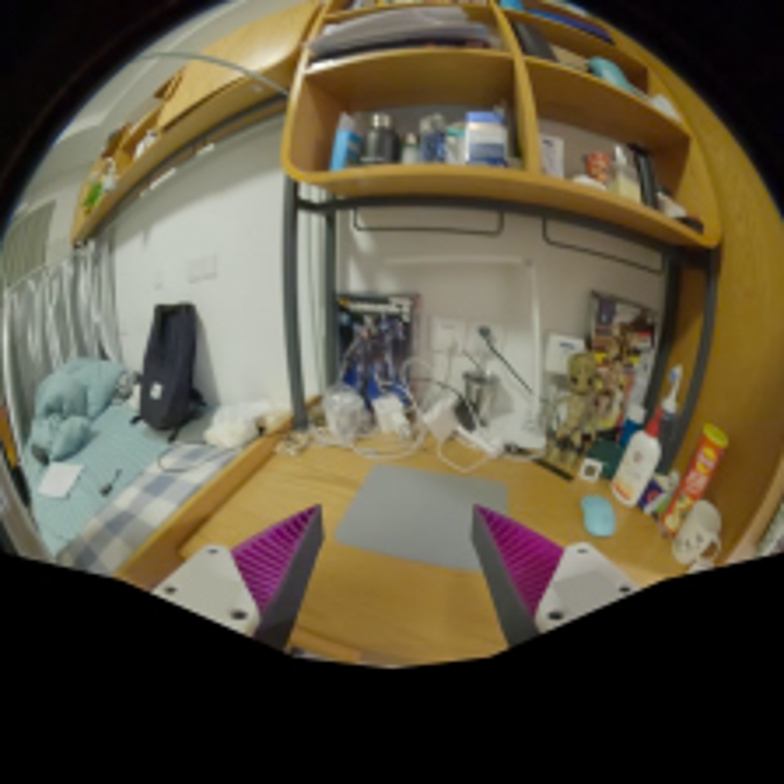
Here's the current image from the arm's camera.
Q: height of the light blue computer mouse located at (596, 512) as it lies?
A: 0.030 m
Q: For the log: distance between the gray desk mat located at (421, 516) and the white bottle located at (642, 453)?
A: 0.424 m
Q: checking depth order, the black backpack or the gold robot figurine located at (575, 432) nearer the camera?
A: The gold robot figurine
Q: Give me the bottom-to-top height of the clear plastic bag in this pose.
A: 0.094 m
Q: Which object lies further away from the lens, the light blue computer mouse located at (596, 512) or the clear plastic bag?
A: The clear plastic bag
